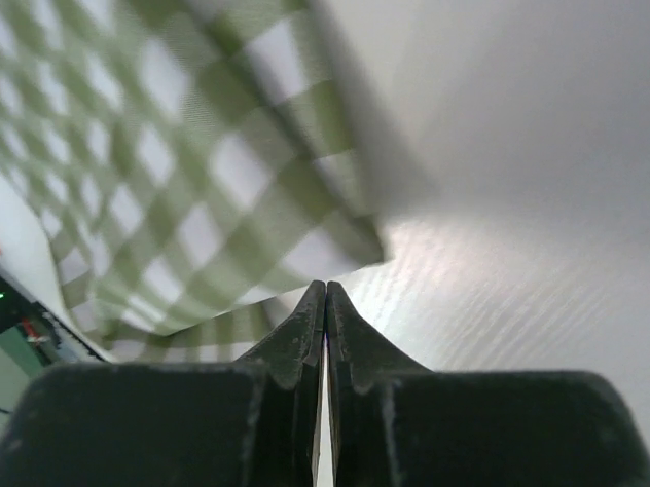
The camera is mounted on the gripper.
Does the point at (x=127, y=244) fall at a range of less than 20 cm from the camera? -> No
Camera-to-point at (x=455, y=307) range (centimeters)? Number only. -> 16.5
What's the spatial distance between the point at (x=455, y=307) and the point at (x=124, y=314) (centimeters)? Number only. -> 22.5
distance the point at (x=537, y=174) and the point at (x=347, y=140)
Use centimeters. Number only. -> 6.5
